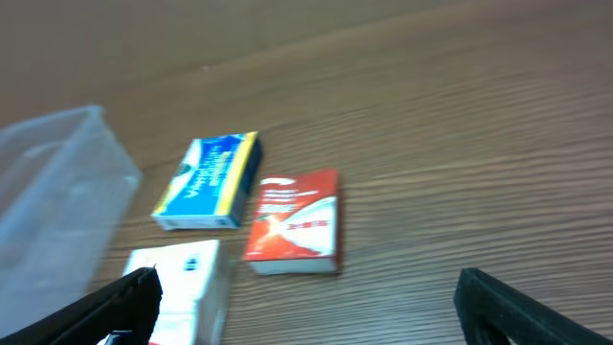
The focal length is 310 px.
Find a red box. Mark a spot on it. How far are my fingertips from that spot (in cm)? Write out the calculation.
Where the fingertips would meet: pixel (303, 285), depth ≈ 9.5 cm
Red box: pixel (292, 244), depth ≈ 23.7 cm
Forward = object depth - fingertip depth = 23.7 - 9.5 = 14.2 cm
Right of the fingertips ≈ -0.8 cm
Down from the fingertips ≈ 2.1 cm
Distance = sqrt(forward^2 + right^2 + down^2) = sqrt(14.2^2 + (-0.8)^2 + 2.1^2) = 14.4 cm
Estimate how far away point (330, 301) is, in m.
0.23
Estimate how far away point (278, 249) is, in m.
0.24
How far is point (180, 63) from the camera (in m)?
0.61
